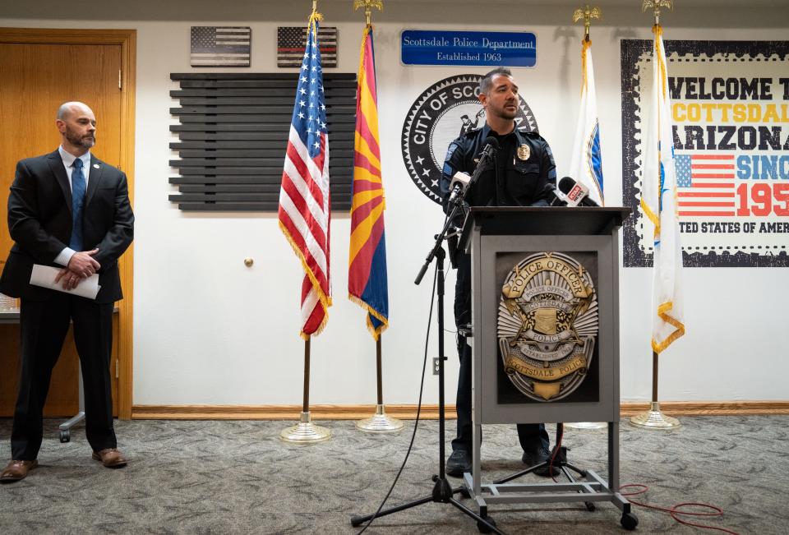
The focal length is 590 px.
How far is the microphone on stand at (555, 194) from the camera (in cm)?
260.7
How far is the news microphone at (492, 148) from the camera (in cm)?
192.3
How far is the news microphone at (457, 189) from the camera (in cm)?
199.4
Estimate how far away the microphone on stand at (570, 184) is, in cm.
198.5
